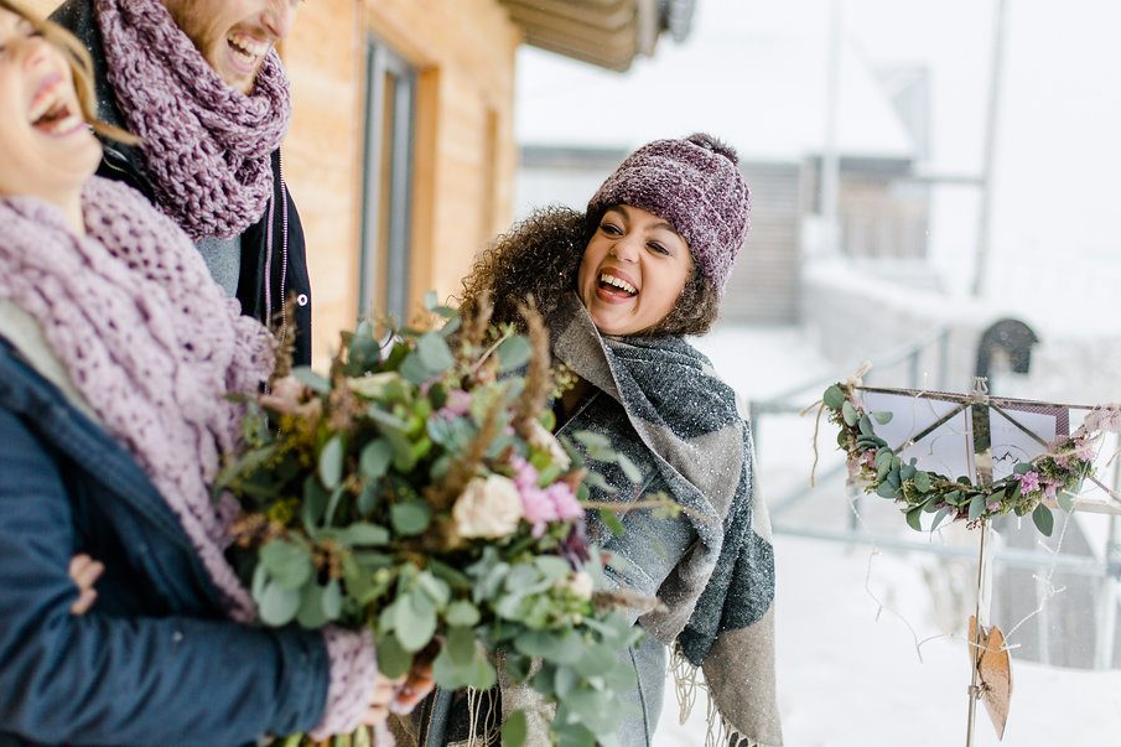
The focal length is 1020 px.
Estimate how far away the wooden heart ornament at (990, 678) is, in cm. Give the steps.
Opposite edges: (979, 622), (999, 740)
Physical span ≈ 19.7 cm
Span in the image = √((999 − 979)² + (740 − 622)²) = 120 px
Depth = focal length × physical span ÷ span in the image = 1020 × 19.7 ÷ 120 = 167.4 cm
